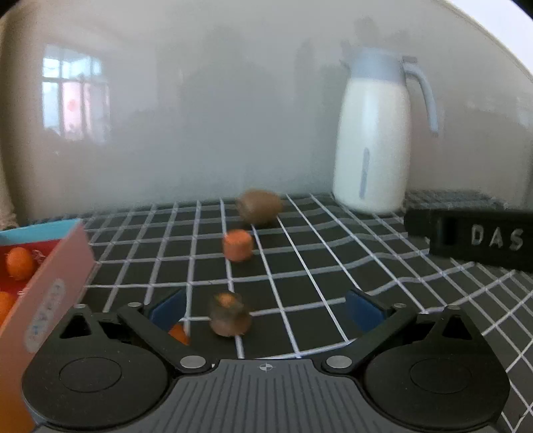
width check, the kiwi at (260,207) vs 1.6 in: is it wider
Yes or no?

yes

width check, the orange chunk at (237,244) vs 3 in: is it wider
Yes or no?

no

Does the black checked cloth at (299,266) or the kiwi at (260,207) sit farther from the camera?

kiwi

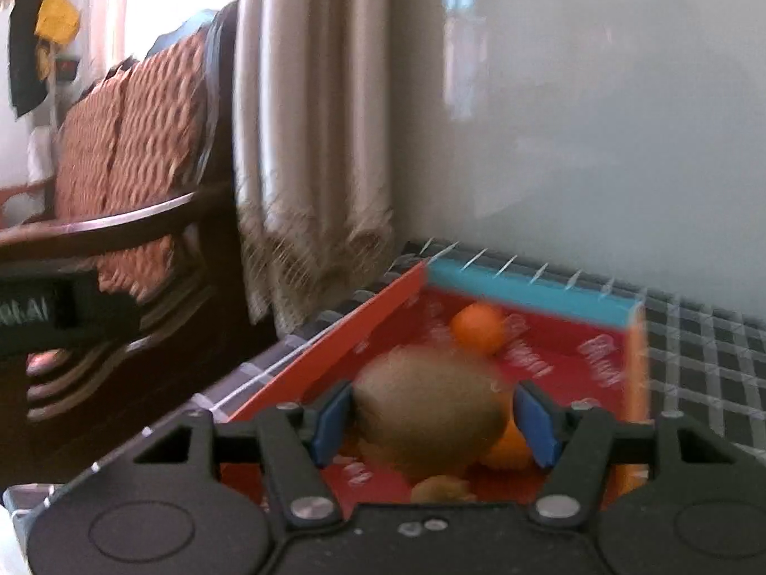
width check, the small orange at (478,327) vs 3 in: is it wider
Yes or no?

no

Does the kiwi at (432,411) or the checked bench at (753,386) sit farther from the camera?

checked bench

